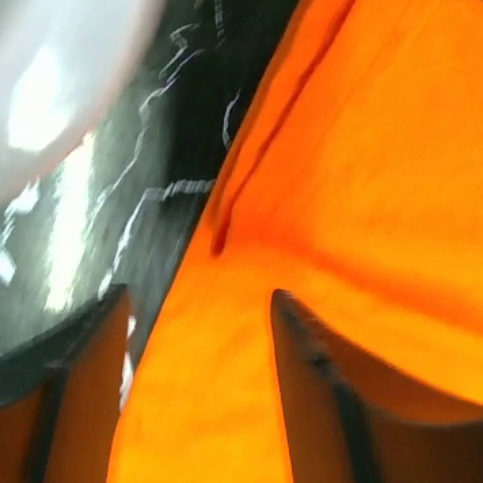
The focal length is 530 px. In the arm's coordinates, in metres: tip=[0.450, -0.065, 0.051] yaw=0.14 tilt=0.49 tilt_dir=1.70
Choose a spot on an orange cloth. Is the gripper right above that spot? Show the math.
Orange cloth: pixel (429, 175)
Where the gripper would land: (200, 251)
Error right in the image ≈ 0.073 m
Error up in the image ≈ 0.028 m
Image right, in the arm's axes = (cos(yaw), sin(yaw)) = (cos(0.14), sin(0.14)) = (0.990, 0.140)
Image up, in the arm's axes = (-sin(yaw), cos(yaw)) = (-0.140, 0.990)
Move = error right × image right + error up × image up = 0.073 × (0.990, 0.140) + 0.028 × (-0.140, 0.990) = (0.068, 0.038) m
Target = tip + move = (0.450, -0.065) + (0.068, 0.038) = (0.518, -0.027) m
Distance to move = √(0.068² + 0.038²) = 0.078 m
Lined up (within 0.02 m)? 0.078 ≥ 0.02, so no
